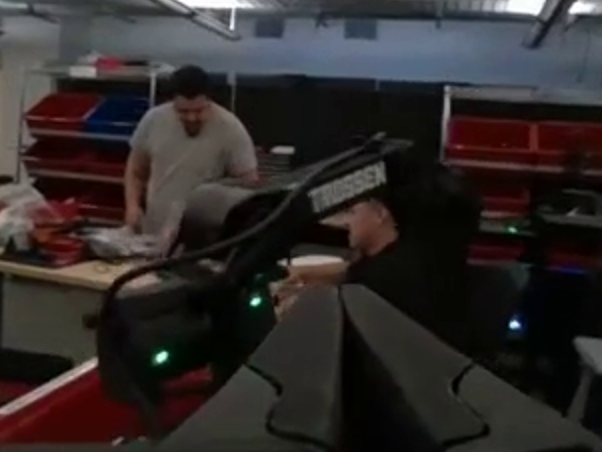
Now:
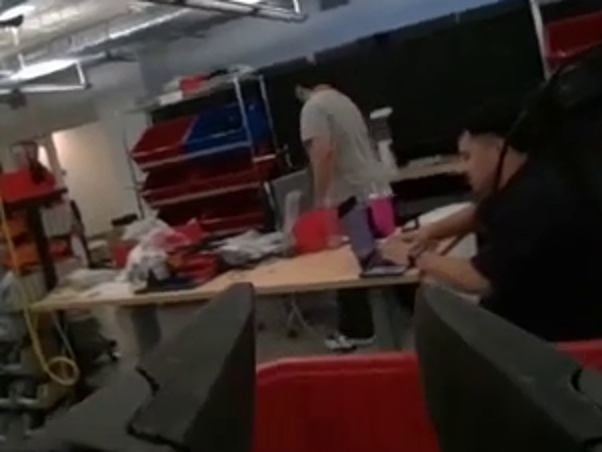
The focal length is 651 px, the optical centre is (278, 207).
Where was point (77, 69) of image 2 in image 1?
out of view
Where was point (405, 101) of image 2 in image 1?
[308, 145]
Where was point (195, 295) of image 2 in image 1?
[52, 275]
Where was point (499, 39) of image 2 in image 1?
[410, 115]
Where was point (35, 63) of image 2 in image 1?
out of view
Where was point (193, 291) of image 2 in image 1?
[51, 271]
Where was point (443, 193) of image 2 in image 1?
[319, 242]
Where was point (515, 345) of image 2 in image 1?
on the gripper
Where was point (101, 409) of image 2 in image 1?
on the gripper
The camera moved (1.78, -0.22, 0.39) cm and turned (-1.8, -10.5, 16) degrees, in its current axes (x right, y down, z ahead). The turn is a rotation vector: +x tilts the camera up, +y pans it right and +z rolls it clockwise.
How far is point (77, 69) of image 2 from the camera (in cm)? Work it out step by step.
Same point in image 1: out of view, so can't triangulate
Estimated depth: about 557.6 cm
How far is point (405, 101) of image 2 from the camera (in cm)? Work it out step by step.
Same point in image 1: (308, 145)
Lens distortion: small
Without the rotation = (308, 145) rotated by (1.8, 10.5, -16) degrees = (407, 100)
Disparity in x = 407 - 405 = 2 px, too small to triangulate
Estimated depth: about 446.1 cm
